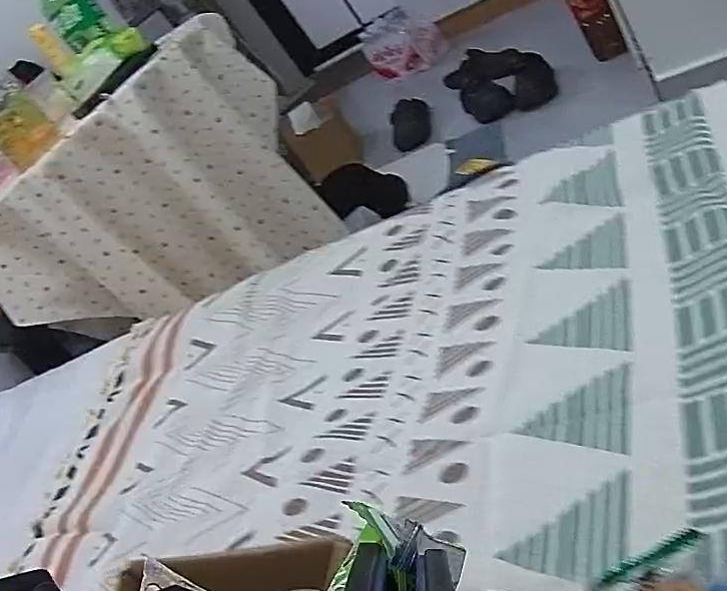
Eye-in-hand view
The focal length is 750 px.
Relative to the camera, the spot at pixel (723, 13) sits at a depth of one hundred thirty-eight centimetres.
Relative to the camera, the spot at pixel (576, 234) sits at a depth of fifty-four centimetres.
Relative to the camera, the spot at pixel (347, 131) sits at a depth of two hundred nineteen centimetres.
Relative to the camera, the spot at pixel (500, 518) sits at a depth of thirty-eight centimetres.
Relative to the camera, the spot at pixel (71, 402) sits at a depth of eighty-eight centimetres.
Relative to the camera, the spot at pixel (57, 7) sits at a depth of one hundred four centimetres.
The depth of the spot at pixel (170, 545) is fifty-three centimetres.
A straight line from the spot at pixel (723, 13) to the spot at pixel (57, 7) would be one hundred twenty-eight centimetres long.
